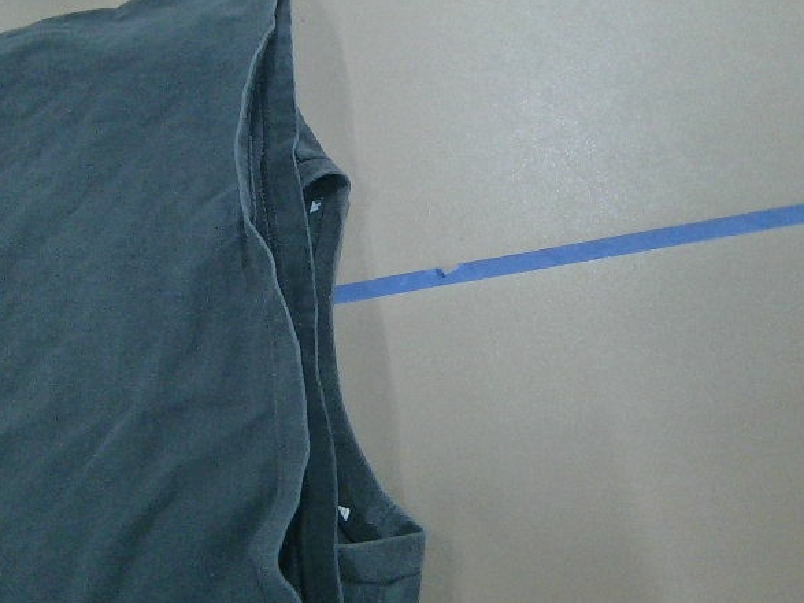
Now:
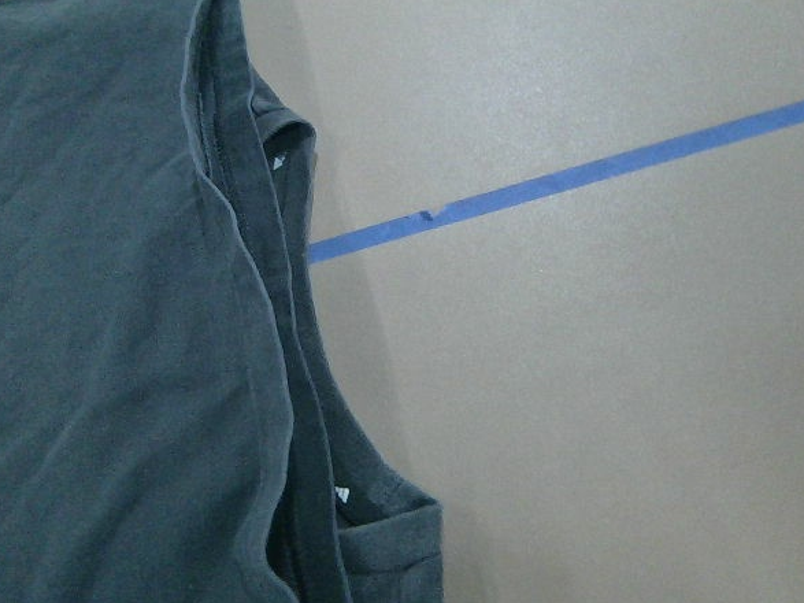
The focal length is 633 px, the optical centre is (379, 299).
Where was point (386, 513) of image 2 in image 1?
[380, 534]
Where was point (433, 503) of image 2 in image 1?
[419, 530]
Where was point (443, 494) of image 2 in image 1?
[428, 522]
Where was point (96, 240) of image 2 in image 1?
[149, 261]
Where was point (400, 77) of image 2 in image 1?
[431, 137]
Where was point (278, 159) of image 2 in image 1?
[315, 203]
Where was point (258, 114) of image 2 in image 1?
[300, 160]
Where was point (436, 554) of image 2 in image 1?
[416, 573]
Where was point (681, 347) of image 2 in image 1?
[646, 419]
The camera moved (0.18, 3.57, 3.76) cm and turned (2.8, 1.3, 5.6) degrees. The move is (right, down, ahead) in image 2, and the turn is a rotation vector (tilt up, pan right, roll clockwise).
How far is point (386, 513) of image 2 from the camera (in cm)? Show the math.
Same point in image 1: (380, 534)
Lens distortion: small
Corrected for the turn = (380, 534) rotated by (-2.8, -1.3, -5.6) degrees = (390, 569)
Disparity in y = 569 - 513 = 56 px
Pixels from centre = 569 - 299 = 270 px
Depth = (focal length * move down - pixels from centre * move ahead) / disparity = (633 * 3.57 - 270 * 3.76) / 56 = (2259.81 - 1015.2) / 56 = 1244.61 / 56 = 22.2 cm
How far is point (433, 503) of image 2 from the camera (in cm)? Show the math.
Same point in image 1: (419, 530)
Lens distortion: small
Corrected for the turn = (419, 530) rotated by (-2.8, -1.3, -5.6) degrees = (430, 561)
Disparity in y = 561 - 503 = 58 px
Pixels from centre = 561 - 299 = 262 px
Depth = (focal length * move down - pixels from centre * move ahead) / disparity = (633 * 3.57 - 262 * 3.76) / 58 = (2259.81 - 985.12) / 58 = 1274.69 / 58 = 22.0 cm
